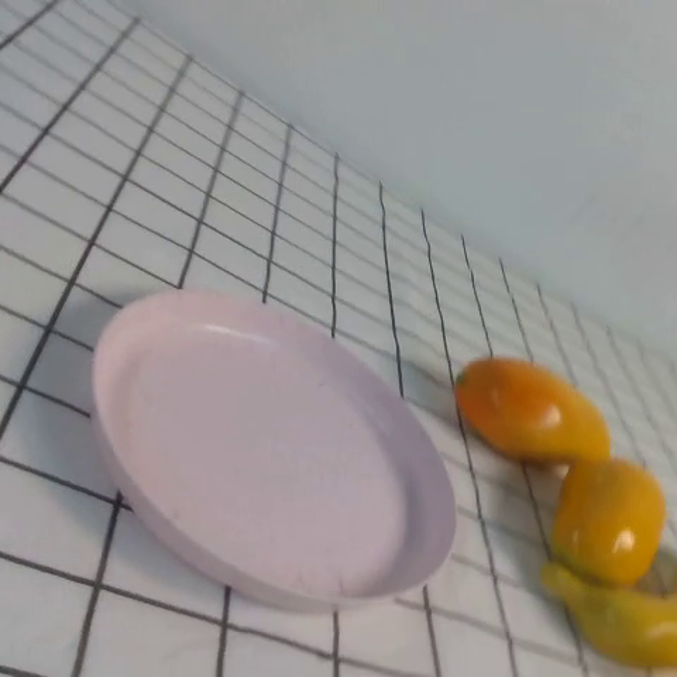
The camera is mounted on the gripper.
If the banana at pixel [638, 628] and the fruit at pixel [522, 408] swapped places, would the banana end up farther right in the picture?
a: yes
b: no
b
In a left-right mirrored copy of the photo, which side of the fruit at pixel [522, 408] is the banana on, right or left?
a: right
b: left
b
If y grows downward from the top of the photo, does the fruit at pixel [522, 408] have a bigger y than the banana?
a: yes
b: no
b
